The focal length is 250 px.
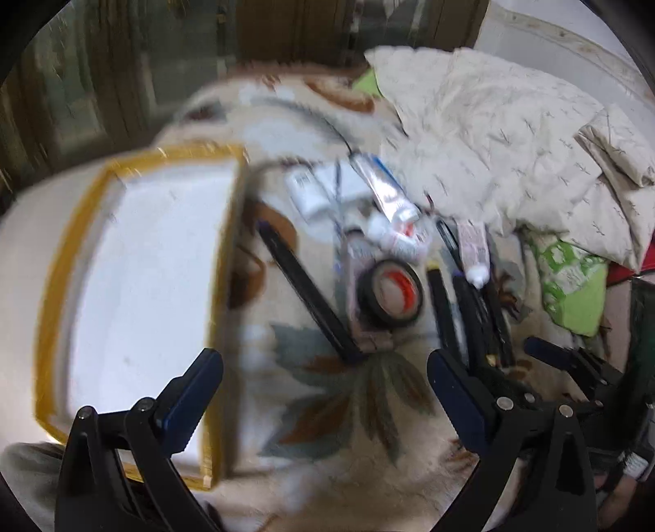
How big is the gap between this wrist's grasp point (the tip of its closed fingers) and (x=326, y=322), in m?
0.06

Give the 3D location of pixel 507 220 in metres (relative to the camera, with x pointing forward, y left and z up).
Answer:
(0.263, -0.238, 0.074)

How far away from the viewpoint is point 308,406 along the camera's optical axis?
16.2 centimetres

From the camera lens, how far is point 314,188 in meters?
0.23

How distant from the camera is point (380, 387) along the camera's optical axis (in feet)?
0.58

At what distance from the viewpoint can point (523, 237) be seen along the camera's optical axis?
283mm

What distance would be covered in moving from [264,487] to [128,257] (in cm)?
22.8

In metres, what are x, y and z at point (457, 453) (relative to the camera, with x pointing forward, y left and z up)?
(0.151, -0.110, -0.148)

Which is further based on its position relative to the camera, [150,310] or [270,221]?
[270,221]

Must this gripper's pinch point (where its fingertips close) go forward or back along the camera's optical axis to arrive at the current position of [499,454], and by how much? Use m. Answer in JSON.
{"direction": "back", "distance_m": 0.089}

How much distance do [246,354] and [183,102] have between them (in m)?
1.22

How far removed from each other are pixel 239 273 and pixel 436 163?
0.25m

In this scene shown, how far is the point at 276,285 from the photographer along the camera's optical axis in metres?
0.20

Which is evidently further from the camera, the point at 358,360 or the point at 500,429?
the point at 358,360

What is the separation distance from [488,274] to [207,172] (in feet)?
1.02

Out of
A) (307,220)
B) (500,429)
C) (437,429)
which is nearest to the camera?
(500,429)

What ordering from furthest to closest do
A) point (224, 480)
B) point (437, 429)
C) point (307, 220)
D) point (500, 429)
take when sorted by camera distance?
point (307, 220) → point (437, 429) → point (224, 480) → point (500, 429)

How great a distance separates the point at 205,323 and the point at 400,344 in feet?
0.51

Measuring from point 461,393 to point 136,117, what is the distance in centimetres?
147.2

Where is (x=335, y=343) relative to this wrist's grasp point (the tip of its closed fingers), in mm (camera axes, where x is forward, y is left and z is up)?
(53, -7, -15)

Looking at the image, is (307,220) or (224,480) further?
(307,220)

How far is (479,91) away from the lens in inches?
10.89

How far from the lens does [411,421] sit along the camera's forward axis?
16.5cm

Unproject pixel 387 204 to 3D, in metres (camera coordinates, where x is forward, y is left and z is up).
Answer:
(0.247, -0.064, 0.074)

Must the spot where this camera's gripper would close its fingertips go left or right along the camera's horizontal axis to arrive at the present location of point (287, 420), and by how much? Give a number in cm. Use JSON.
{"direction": "left", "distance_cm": 2.6}

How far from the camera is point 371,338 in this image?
0.639 feet

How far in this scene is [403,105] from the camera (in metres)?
0.37
